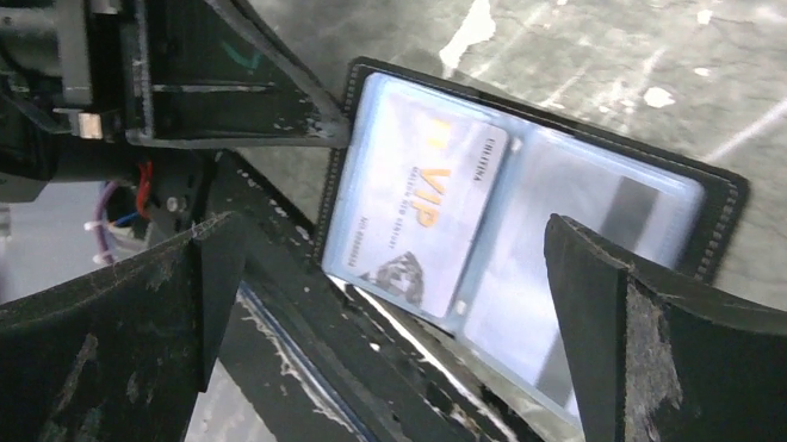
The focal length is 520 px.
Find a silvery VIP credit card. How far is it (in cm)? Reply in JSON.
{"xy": [423, 173], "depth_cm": 21.7}
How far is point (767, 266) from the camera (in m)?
0.156
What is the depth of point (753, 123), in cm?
15.8
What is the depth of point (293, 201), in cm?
29.4
